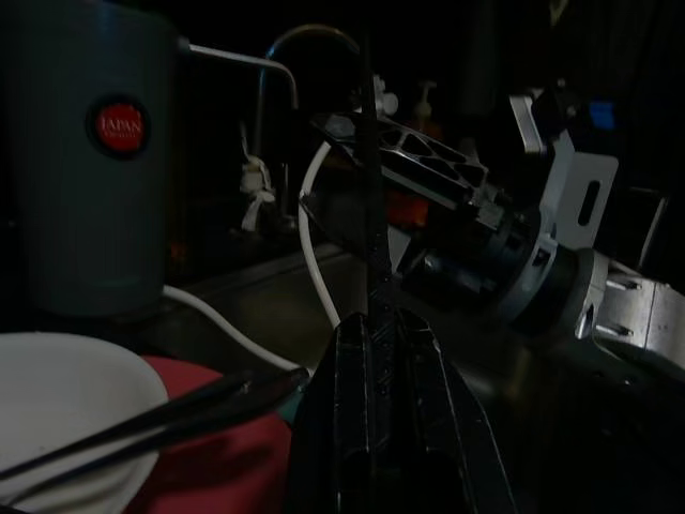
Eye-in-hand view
### how far away is pixel (74, 345) from pixel (482, 457)
I need it in m. Round it.
The actual distance between pixel (482, 457) and pixel (74, 345) is close to 0.24 m.

### Which of pixel (541, 151) and pixel (482, 457) is at the front, depth-wise?
Measured from the camera, the closer of pixel (541, 151) and pixel (482, 457) is pixel (482, 457).

### how far pixel (541, 151) from pixel (228, 282)
I need it in m. Round it.
The direct distance between pixel (541, 151) and pixel (228, 282) works out to 0.39 m.

### Is pixel (550, 135) nearer the camera than pixel (74, 345), or is it the reverse?
Of pixel (550, 135) and pixel (74, 345), the lower depth value goes to pixel (550, 135).

### Give me the range from the camera to pixel (228, 282). I need it in m. Round it.
The image puts pixel (228, 282) at a depth of 0.51 m.

